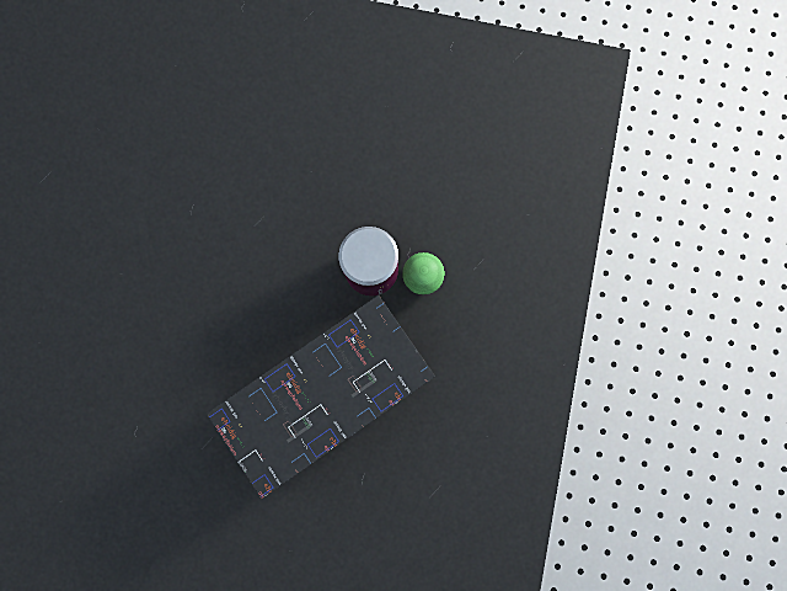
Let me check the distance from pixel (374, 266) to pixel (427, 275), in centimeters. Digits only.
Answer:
8.7
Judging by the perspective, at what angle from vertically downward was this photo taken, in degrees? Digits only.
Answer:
7
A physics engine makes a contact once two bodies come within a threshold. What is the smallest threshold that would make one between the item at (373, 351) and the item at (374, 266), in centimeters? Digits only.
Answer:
1.3
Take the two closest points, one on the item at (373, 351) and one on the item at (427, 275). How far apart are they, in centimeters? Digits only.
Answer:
4.2
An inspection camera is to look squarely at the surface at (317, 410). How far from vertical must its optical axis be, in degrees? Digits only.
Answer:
0
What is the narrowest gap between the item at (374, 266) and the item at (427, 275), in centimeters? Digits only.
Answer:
0.7
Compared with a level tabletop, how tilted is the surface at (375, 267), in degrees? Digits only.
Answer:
0
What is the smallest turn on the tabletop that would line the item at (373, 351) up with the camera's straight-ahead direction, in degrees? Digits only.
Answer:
56
